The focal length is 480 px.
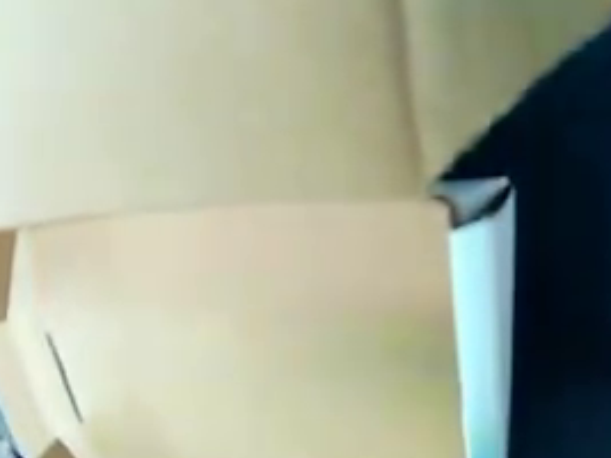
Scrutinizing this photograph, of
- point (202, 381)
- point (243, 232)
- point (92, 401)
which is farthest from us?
point (92, 401)

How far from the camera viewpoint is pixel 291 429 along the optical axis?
0.130m

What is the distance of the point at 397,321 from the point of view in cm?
10.6

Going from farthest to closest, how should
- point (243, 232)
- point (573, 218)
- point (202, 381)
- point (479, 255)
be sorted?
point (202, 381) > point (243, 232) > point (573, 218) > point (479, 255)

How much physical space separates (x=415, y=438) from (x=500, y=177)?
68 millimetres

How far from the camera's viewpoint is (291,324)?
0.394 ft

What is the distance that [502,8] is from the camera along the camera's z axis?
8.8 cm

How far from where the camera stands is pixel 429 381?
0.344ft

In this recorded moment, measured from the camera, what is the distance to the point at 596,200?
8.9cm

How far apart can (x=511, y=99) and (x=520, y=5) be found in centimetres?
2.1

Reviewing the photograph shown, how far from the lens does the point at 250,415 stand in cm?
13.7

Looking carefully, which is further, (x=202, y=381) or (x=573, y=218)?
(x=202, y=381)

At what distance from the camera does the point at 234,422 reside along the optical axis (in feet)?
0.463

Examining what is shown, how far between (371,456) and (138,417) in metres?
0.098

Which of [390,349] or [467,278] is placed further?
[390,349]

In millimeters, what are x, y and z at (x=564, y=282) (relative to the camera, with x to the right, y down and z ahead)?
(57, 11, 95)

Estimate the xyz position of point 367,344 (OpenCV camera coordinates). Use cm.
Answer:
(1.4, 2.7, 11.1)

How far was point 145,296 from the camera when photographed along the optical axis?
0.473 ft

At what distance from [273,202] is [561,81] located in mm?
71

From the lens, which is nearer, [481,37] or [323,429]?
[481,37]

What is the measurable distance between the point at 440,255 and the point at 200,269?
0.066 meters

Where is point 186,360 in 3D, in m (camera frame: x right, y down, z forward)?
(-0.039, 0.038, 0.143)

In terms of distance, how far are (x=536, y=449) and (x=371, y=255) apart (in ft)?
0.217
